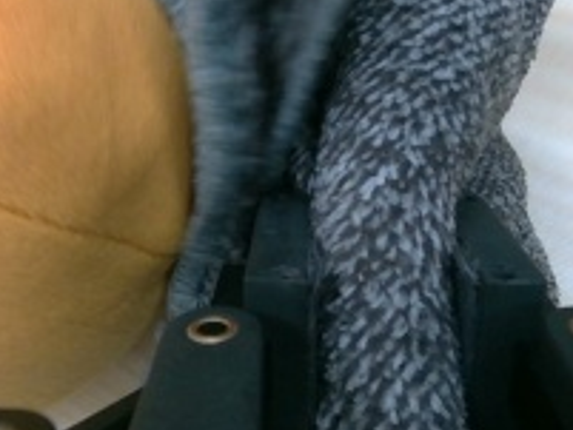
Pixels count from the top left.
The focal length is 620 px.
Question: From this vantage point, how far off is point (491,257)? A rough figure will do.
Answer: Looking through the camera, point (491,257) is about 76 mm away.

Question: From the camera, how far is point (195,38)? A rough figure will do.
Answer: Relative to the camera, point (195,38) sits at a depth of 83 mm.

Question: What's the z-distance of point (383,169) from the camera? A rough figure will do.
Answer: The camera sees point (383,169) at a depth of 78 mm.

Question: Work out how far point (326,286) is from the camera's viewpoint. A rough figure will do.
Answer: From the lens, point (326,286) is about 78 mm away.

